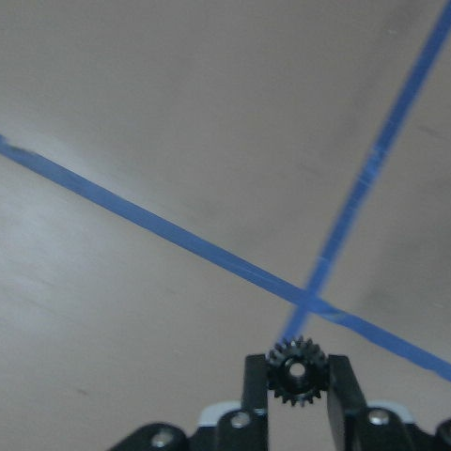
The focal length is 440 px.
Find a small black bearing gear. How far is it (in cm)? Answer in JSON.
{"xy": [298, 366], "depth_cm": 15.3}
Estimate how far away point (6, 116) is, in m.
0.244
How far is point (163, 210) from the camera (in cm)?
25.1
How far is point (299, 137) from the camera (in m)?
0.249
